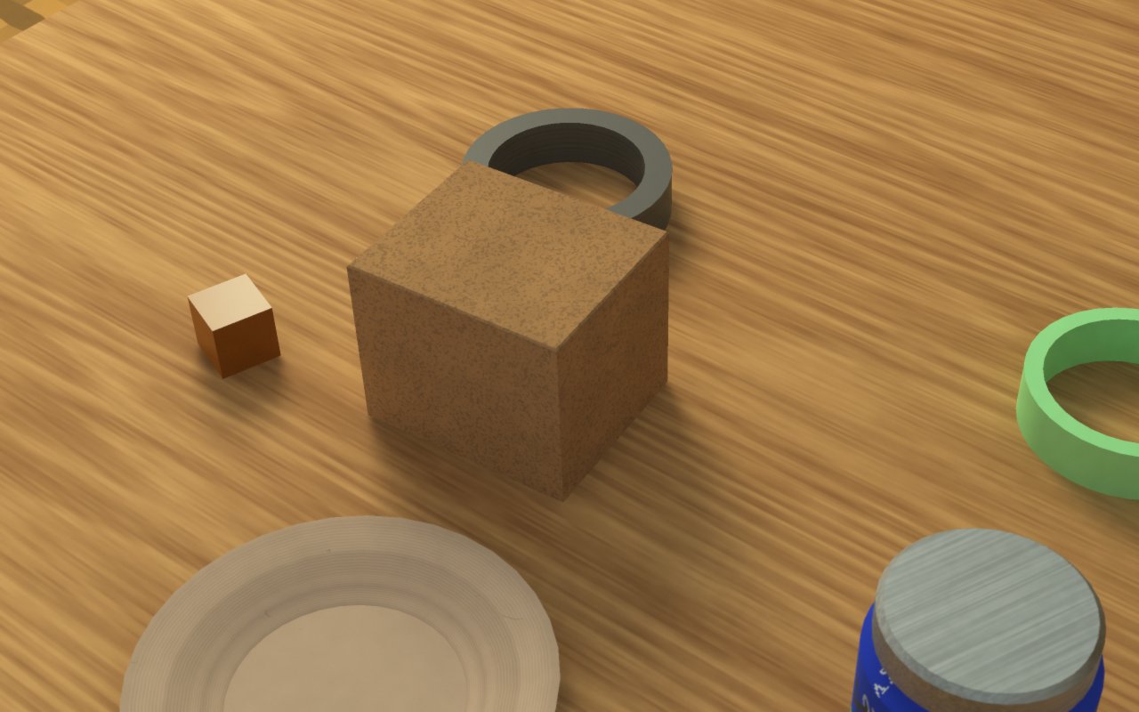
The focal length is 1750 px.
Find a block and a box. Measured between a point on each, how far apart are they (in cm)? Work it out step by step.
Block: pixel (234, 326), depth ≈ 76.1 cm
Box: pixel (512, 326), depth ≈ 66.8 cm
Difference in the image plane ≈ 12.4 cm
Depth difference = 76.1 - 66.8 = 9.3 cm
Straight-line distance = sqrt(difference in the image plane^2 + depth difference^2) = sqrt(12.4^2 + 9.3^2) = 15.5 cm
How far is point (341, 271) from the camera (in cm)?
82.8
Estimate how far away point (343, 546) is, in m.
0.681
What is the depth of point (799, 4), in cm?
99.6
